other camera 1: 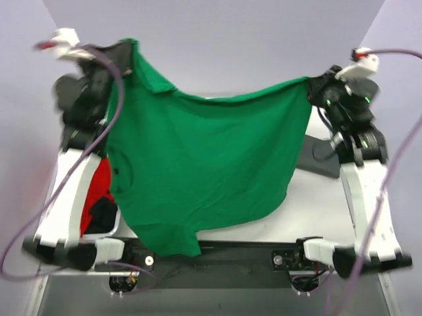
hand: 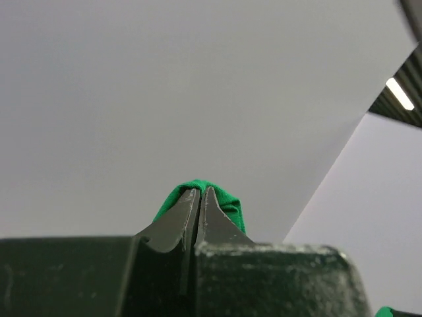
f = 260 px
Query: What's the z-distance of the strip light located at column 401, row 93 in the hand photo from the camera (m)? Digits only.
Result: 3.618
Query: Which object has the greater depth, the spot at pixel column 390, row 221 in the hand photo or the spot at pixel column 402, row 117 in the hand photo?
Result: spot at pixel column 402, row 117 in the hand photo
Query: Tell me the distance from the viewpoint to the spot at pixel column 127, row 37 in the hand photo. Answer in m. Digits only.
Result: 0.455
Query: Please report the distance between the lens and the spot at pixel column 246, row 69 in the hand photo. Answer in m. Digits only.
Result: 0.609
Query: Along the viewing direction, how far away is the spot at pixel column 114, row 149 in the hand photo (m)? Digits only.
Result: 0.544
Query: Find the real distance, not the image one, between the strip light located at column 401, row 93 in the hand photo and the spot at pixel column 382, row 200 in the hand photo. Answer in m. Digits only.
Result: 3.689
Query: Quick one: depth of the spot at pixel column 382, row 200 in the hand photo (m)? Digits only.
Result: 0.821
